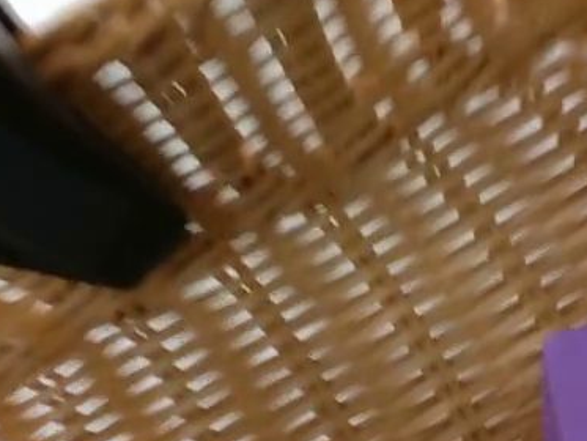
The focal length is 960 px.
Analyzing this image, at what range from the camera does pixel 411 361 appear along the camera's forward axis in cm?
21.4

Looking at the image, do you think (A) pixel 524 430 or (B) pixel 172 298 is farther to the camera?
(B) pixel 172 298

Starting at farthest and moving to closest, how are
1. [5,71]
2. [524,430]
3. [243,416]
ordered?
[243,416] > [524,430] > [5,71]

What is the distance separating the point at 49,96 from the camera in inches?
7.17

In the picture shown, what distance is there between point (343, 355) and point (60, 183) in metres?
0.07

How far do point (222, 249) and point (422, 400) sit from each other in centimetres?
6.2

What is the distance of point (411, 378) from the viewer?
212 millimetres

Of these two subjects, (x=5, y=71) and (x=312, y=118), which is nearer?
(x=5, y=71)

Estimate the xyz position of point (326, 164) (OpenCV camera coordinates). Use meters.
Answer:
(0.008, -0.013, 0.233)

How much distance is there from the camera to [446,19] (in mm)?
223

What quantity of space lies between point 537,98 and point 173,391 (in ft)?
0.36

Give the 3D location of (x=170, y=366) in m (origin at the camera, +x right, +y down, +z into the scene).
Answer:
(-0.030, 0.035, 0.230)

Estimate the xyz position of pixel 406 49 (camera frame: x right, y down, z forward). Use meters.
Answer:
(0.026, -0.039, 0.224)

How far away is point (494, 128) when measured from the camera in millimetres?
227

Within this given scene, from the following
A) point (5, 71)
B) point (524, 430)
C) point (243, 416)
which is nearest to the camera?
point (5, 71)

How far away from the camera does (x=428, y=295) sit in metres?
0.22

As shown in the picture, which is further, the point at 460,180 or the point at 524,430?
the point at 460,180

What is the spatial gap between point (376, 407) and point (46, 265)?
0.08 meters

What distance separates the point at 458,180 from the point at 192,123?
0.06m

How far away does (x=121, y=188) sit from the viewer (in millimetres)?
196

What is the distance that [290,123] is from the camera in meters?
0.22

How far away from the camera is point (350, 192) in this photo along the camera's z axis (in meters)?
0.23

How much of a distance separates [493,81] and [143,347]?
10.6 centimetres
